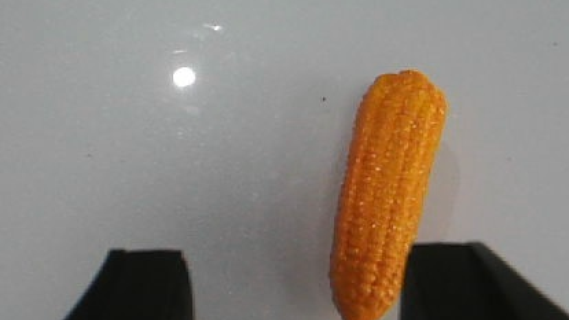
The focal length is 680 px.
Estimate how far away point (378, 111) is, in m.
0.350
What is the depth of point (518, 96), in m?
0.395
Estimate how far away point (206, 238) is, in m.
0.365
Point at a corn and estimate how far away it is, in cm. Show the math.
Location: (400, 116)
Edge pixels: (340, 190), (420, 210)
Apparent span = √((420 - 340)² + (210 - 190)²) = 82 px
Actual span ≈ 4.0 cm
Depth = focal length · actual span / apparent span = 680 · 4.0 / 82 = 33.2 cm
